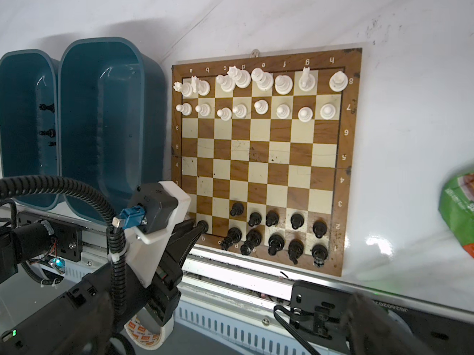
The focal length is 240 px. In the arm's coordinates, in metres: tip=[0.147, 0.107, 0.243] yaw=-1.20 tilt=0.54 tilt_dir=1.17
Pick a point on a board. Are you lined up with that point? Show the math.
Board: at (265, 158)
Going straight down, the gripper lands at: (297, 195)
Error right in the image ~ -0.040 m
Error up in the image ~ 0.041 m
Image right, in the arm's axes = (cos(yaw), sin(yaw)) = (cos(-1.20), sin(-1.20)) = (0.362, -0.932)
Image up, in the arm's axes = (-sin(yaw), cos(yaw)) = (0.932, 0.362)
Move = error right * image right + error up * image up = -0.040 * (0.362, -0.932) + 0.041 * (0.932, 0.362) = (0.024, 0.052) m
Goal = tip + move = (0.147, 0.107) + (0.024, 0.052) = (0.171, 0.159) m
Distance to move = sqrt(0.024**2 + 0.052**2) = 0.057 m
Lined up (within 0.02 m)? 0.057 >= 0.02, so no
